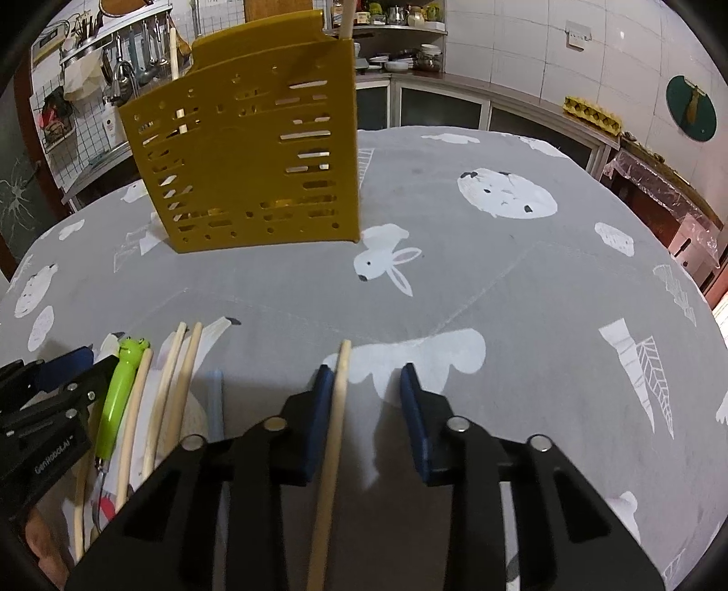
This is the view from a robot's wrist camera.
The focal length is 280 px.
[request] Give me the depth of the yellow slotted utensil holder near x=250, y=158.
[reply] 141 mm
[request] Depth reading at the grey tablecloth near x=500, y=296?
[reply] 155 mm
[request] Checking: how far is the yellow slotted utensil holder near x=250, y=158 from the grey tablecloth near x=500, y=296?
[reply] 169 mm
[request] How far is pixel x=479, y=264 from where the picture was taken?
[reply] 171 mm
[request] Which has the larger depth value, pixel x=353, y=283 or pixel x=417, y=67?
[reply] pixel x=417, y=67
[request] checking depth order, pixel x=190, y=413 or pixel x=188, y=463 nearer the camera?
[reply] pixel x=188, y=463
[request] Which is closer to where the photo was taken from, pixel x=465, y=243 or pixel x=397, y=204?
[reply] pixel x=465, y=243
